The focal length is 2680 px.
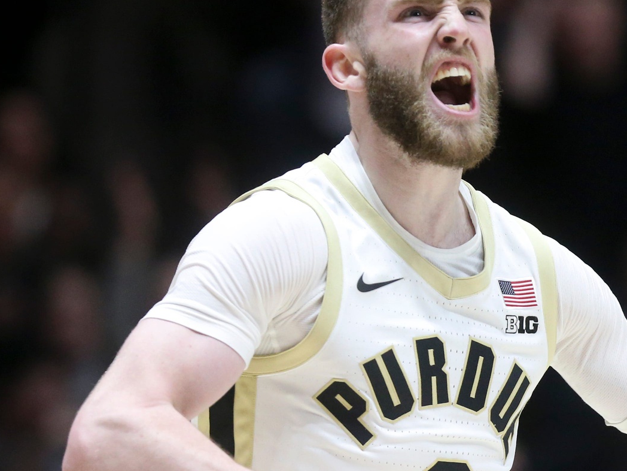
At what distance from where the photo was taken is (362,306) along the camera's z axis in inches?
271

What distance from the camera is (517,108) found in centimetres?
1611

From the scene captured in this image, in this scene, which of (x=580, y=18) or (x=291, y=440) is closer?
(x=291, y=440)

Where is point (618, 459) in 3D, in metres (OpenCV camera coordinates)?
(1.71, 1.25, 14.97)

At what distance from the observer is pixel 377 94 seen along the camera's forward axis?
7.49m

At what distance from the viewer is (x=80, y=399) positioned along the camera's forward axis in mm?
15533

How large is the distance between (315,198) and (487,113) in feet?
2.27

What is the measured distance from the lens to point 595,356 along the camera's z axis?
8.00 metres

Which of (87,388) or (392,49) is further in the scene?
(87,388)

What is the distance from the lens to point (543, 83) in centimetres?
1636

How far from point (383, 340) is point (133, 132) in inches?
414

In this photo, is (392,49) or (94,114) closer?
(392,49)

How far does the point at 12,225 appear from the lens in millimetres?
16177

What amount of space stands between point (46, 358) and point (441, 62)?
8439mm

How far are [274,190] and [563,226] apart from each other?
8.81m

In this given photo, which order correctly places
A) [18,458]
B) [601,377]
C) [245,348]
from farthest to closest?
[18,458], [601,377], [245,348]

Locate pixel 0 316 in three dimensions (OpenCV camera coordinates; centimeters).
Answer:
(-181, 46, 1549)

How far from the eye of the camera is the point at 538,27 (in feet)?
55.0

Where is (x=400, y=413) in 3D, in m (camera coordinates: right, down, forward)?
(0.22, 0.46, 6.88)

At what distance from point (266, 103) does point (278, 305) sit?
1034 centimetres

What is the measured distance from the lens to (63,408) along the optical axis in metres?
15.3

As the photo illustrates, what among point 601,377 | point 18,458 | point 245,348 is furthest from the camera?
point 18,458

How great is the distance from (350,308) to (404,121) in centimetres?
74
